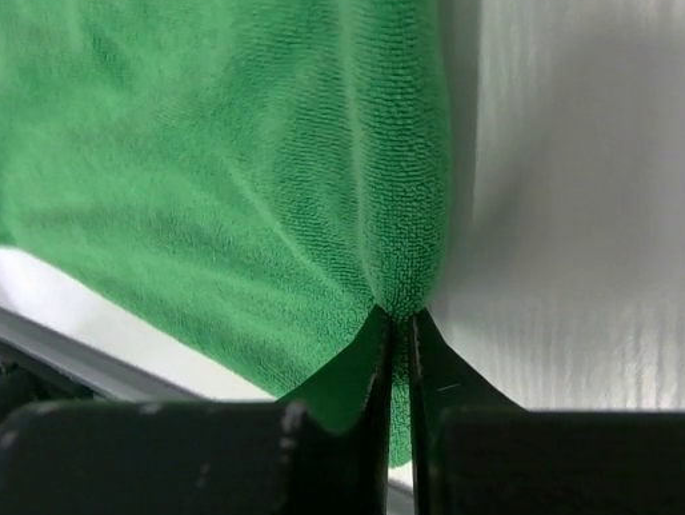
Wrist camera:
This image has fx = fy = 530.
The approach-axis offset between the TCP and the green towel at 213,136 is 4.9 cm.
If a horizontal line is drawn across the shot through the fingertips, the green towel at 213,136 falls above it.
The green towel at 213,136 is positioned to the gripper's left.
